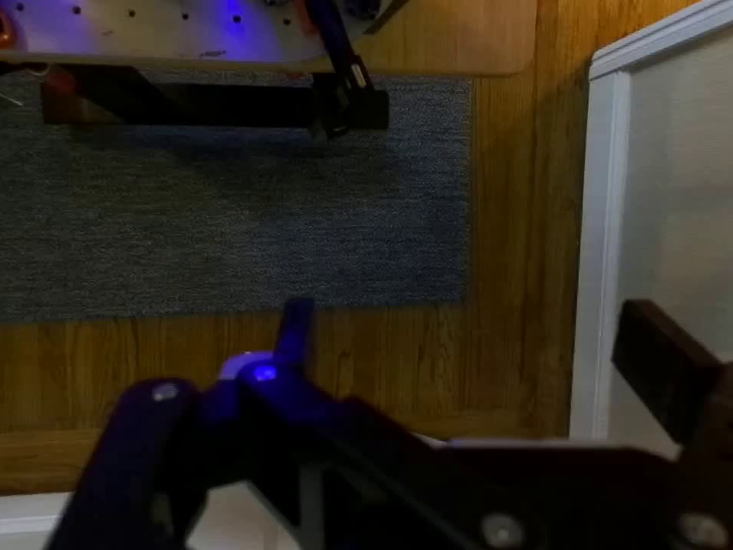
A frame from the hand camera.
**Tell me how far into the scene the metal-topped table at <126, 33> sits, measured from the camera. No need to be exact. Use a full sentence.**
In camera coordinates, the metal-topped table at <126, 33> has a depth of 45cm.

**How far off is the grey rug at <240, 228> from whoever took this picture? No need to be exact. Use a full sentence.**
The camera is separated from the grey rug at <240, 228> by 123cm.

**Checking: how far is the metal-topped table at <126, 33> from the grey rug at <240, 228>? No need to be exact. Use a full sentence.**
A straight line from the metal-topped table at <126, 33> to the grey rug at <240, 228> would be 79cm long.

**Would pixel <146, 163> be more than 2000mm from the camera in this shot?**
No

